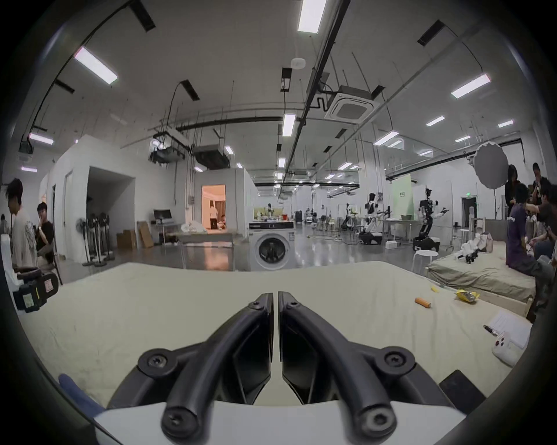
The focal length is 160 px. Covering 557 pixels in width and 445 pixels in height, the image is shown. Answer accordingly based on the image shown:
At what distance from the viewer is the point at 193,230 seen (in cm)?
210.2

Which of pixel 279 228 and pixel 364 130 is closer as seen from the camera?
pixel 279 228

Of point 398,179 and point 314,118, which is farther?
point 314,118

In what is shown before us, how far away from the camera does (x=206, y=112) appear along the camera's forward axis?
5013 mm

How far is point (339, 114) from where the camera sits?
3089 millimetres

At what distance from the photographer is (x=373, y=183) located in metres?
6.236

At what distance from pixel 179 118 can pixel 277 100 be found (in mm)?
3924

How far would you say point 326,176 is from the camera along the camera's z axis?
26.252ft

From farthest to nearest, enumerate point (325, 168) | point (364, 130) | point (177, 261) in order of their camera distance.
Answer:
point (325, 168) → point (364, 130) → point (177, 261)

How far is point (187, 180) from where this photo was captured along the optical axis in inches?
235.44

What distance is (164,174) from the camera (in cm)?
543.2

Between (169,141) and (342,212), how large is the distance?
8.284m

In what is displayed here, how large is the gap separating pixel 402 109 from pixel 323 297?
764.0 cm

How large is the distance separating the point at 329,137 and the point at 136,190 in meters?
8.677

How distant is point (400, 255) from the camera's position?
9.667ft

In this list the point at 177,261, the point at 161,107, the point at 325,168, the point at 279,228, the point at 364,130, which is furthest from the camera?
the point at 325,168

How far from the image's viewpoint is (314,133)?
7073mm

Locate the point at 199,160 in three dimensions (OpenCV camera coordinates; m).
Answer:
(-3.012, -2.381, 5.478)

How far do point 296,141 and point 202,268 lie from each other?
5.238 m

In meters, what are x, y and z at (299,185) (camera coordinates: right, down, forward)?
(0.969, -1.769, 7.668)

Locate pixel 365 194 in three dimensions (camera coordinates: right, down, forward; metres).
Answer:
(3.759, -1.230, 6.419)

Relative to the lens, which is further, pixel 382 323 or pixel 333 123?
pixel 333 123

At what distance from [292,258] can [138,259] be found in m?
3.672
